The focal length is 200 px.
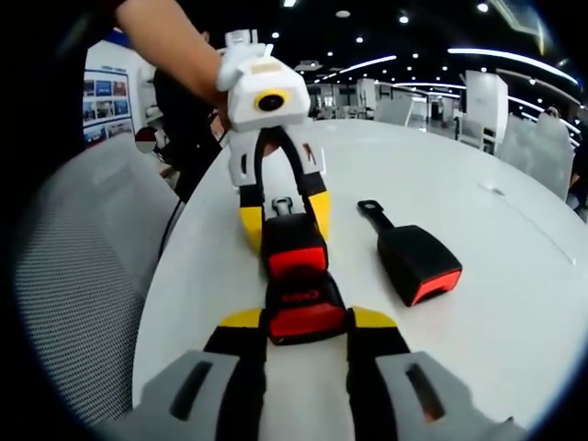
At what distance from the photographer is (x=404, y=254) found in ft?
0.418

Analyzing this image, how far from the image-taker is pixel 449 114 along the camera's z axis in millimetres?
3701

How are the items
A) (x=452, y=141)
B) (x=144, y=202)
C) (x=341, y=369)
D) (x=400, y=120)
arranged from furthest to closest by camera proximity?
1. (x=400, y=120)
2. (x=452, y=141)
3. (x=144, y=202)
4. (x=341, y=369)

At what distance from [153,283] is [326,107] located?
20.166 feet

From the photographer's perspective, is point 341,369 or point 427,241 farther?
point 427,241

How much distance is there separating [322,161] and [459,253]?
0.573 feet

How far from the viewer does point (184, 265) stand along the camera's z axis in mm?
181

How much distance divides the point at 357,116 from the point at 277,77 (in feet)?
16.991

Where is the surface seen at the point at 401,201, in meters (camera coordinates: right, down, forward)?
(0.142, -0.034, 0.245)

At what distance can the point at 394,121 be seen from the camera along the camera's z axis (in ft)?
3.871

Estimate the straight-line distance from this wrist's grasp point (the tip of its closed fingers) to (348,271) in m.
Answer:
0.054

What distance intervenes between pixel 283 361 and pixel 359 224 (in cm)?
16.0

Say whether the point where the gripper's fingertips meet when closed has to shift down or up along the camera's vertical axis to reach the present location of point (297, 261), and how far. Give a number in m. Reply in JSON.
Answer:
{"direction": "up", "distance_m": 0.036}

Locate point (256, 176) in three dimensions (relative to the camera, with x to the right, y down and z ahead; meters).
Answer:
(-0.043, -0.048, 0.182)

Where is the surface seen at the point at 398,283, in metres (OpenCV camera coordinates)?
(0.073, 0.043, 0.129)

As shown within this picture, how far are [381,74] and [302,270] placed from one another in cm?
678.3

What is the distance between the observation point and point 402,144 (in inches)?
22.13

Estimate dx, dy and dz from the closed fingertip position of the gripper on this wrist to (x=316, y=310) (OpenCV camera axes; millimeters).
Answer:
(5, -13, -21)

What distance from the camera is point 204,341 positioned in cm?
11.1

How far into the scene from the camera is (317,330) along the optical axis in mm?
101

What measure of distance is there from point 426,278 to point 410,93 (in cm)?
673.9

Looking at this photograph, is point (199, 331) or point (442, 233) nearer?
point (199, 331)

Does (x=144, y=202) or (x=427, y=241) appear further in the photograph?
(x=144, y=202)

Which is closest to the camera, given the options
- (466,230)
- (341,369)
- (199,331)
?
(341,369)

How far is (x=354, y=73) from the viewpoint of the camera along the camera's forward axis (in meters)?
4.493

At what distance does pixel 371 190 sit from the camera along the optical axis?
0.280 m

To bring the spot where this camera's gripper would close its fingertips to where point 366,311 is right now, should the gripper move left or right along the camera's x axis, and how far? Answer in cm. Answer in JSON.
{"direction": "right", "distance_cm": 3.4}
